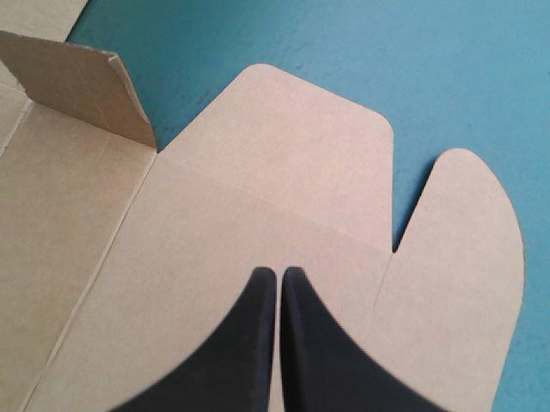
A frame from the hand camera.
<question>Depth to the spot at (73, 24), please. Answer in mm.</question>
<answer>The camera is 317 mm from the spot at (73, 24).</answer>
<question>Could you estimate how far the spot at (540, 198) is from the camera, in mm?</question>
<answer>Around 330 mm.</answer>
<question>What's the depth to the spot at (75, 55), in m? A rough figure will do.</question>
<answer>Close to 0.21 m.</answer>
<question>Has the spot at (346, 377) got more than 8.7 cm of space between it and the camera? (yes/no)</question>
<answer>no</answer>
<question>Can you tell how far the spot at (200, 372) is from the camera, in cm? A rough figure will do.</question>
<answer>It's 7 cm away.</answer>
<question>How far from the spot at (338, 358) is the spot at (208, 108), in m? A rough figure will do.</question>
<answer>~0.26 m</answer>
